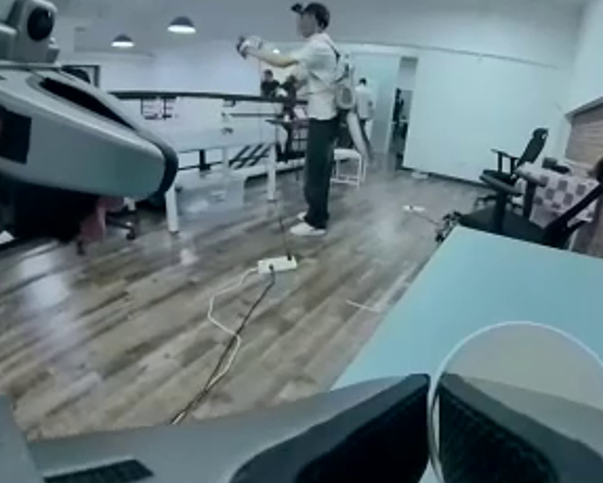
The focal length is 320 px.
1. Estimate how far from the lens point 408,219 is.
around 10.0 ft
2. Can you tell how far point 536,137 is from the camera?
around 10.0 ft
3. distance camera point 406,127
around 17.4 ft
4. Depth of point 284,150 from the viewer?
around 16.5 ft
5. Estimate the camera's range to point 555,267.
around 1.6 ft
6. Could you tell me how far apart point 488,11 and point 406,127 really are?
around 8.0 ft
7. What distance separates point 488,11 from the camera?
around 11.8 ft
